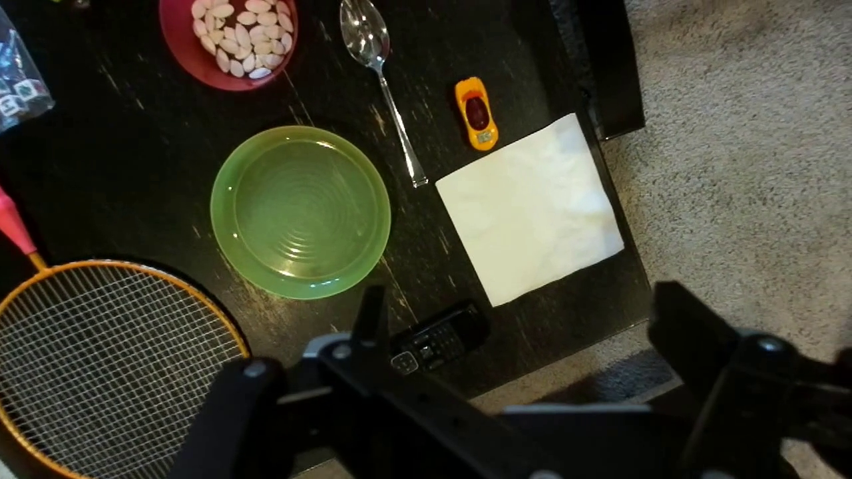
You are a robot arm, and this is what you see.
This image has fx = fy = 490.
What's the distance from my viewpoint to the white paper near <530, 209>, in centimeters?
~53.8 cm
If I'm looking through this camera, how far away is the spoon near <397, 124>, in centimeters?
~50.6 cm
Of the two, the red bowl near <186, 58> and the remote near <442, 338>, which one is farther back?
the remote
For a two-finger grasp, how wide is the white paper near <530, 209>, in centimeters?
~16.7 cm
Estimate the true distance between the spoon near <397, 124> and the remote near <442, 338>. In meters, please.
~0.247 m
